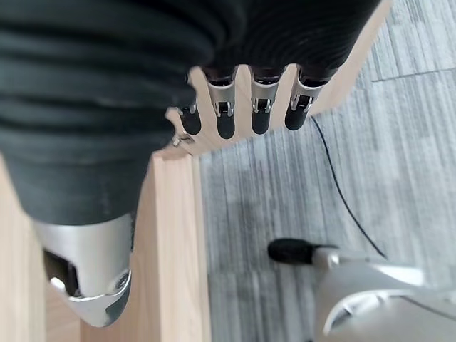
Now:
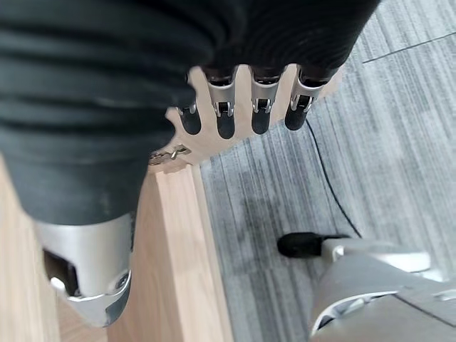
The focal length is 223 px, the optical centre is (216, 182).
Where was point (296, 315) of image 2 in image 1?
[277, 320]
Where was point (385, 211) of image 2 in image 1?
[376, 229]
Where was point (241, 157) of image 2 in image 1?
[242, 156]
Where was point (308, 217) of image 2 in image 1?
[302, 224]
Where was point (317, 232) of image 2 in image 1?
[308, 240]
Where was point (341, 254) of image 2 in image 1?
[336, 261]
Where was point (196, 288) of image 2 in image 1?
[180, 282]
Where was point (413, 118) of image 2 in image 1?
[412, 143]
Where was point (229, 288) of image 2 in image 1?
[213, 286]
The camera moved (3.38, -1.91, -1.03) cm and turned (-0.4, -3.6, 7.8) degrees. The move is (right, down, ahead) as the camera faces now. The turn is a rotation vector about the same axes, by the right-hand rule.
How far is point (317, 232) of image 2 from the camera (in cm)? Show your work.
Match in image 1: (308, 240)
Lens distortion: small
With the camera's turn undone = (308, 240) rotated by (0.4, 3.6, -7.8) degrees = (332, 226)
Disparity in x = 332 - 317 = 15 px
Pixels from centre = 332 - 216 = 116 px
Depth = (focal length * move right - pixels from centre * move ahead) / disparity = (223 * 3.38 - 116 * (-1.03)) / 15 = (753.74 - (-119.48)) / 15 = 873.22 / 15 = 58.2 cm
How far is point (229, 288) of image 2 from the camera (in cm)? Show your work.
Match in image 1: (213, 286)
Lens distortion: small
With the camera's turn undone = (213, 286) rotated by (0.4, 3.6, -7.8) degrees = (241, 283)
Disparity in x = 241 - 229 = 12 px
Pixels from centre = 241 - 216 = 25 px
Depth = (focal length * move right - pixels from centre * move ahead) / disparity = (223 * 3.38 - 25 * (-1.03)) / 12 = (753.74 - (-25.75)) / 12 = 779.49 / 12 = 65.0 cm
